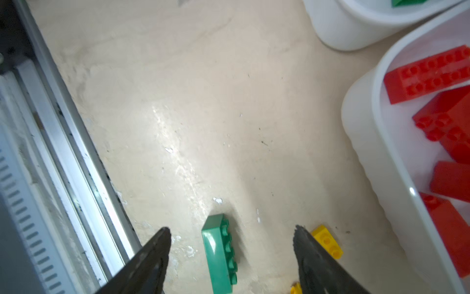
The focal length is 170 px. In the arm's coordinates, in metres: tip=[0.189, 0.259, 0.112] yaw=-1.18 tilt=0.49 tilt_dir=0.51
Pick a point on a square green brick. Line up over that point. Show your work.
Square green brick: pixel (216, 235)
Going straight down, the gripper lands at: (236, 191)
Error right in the picture ≈ -0.019 m
Error up in the picture ≈ -0.035 m
Picture right, in the arm's axes = (cos(yaw), sin(yaw)) = (cos(-1.18), sin(-1.18)) = (0.381, -0.925)
Picture up, in the arm's axes = (-sin(yaw), cos(yaw)) = (0.925, 0.381)
Move = error right × picture right + error up × picture up = -0.019 × (0.381, -0.925) + (-0.035) × (0.925, 0.381) = (-0.040, 0.004) m
New position = tip + move = (0.189, 0.259) + (-0.040, 0.004) = (0.149, 0.263) m
Distance to move = √((-0.040)² + 0.004²) = 0.040 m
Already lined up (within 0.02 m)? 0.040 ≥ 0.02, so no
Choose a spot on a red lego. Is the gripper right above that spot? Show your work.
Red lego: pixel (418, 72)
Going straight down, the gripper lands at: (236, 191)
Error right in the picture ≈ 0.173 m
Error up in the picture ≈ 0.114 m
Picture right, in the arm's axes = (cos(yaw), sin(yaw)) = (cos(-1.18), sin(-1.18)) = (0.381, -0.925)
Picture up, in the arm's axes = (-sin(yaw), cos(yaw)) = (0.925, 0.381)
Move = error right × picture right + error up × picture up = 0.173 × (0.381, -0.925) + 0.114 × (0.925, 0.381) = (0.171, -0.117) m
New position = tip + move = (0.189, 0.259) + (0.171, -0.117) = (0.360, 0.142) m
Distance to move = √(0.171² + (-0.117)²) = 0.207 m
Lined up (within 0.02 m)? 0.207 ≥ 0.02, so no
